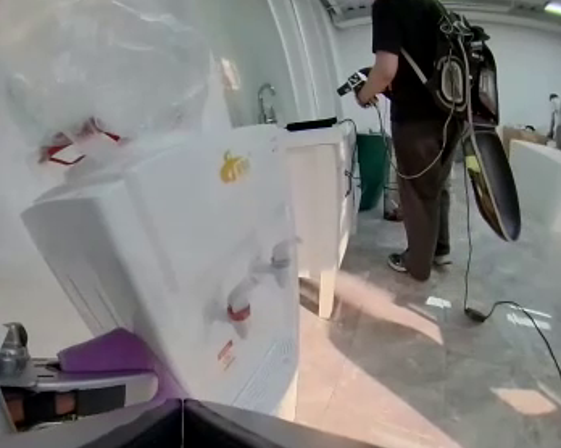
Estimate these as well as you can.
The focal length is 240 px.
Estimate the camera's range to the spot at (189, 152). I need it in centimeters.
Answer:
Roughly 18.4 cm.
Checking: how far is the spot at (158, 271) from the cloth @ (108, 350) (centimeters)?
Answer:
Close to 8.3 cm.
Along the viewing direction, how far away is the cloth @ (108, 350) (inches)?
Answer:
Maybe 5.6 in.
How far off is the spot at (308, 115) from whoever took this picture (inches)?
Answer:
I'd estimate 96.8 in.
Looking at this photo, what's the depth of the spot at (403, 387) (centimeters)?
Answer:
That's 75.0 cm.
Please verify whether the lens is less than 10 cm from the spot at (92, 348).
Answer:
No
